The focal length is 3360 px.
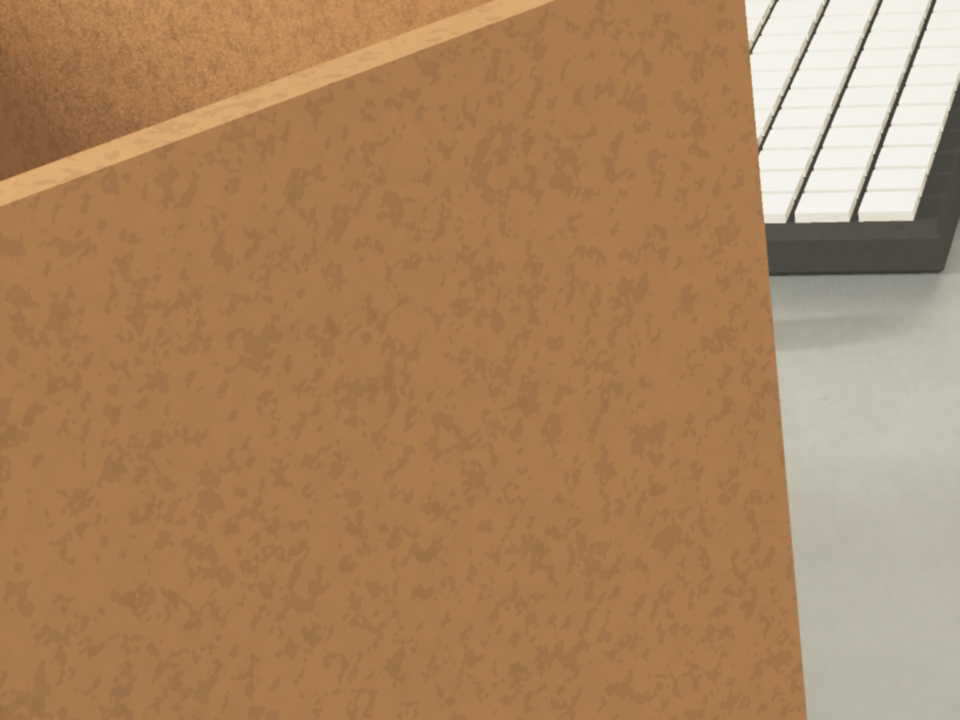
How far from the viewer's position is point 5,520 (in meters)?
0.488

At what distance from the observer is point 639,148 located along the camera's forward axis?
1.820 feet

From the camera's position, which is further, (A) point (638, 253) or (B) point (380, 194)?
(A) point (638, 253)

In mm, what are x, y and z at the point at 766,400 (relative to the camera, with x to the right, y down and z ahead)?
(50, 7, 589)

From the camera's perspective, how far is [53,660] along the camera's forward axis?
499mm

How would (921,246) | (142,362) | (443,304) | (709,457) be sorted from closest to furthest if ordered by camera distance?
1. (142,362)
2. (443,304)
3. (709,457)
4. (921,246)

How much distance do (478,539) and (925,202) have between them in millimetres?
479

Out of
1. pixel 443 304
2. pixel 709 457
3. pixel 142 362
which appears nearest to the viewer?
pixel 142 362

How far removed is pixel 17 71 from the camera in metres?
0.738

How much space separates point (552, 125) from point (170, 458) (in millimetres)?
86

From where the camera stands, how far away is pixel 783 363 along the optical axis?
0.942 metres

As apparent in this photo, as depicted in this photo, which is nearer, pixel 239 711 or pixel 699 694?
pixel 239 711

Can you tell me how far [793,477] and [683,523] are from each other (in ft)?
0.968

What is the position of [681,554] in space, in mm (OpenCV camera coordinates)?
(35, 34, 584)

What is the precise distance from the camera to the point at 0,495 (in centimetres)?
48.6

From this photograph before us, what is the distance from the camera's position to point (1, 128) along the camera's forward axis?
75.2 centimetres

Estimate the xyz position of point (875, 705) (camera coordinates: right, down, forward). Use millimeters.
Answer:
(89, 78, 760)

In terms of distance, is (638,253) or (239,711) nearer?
(239,711)

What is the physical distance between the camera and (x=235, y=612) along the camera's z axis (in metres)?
0.520

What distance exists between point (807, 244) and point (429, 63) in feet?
1.590

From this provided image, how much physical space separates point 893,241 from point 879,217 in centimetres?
1.1

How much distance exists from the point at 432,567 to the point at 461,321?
0.041 meters

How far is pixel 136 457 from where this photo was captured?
0.501 meters
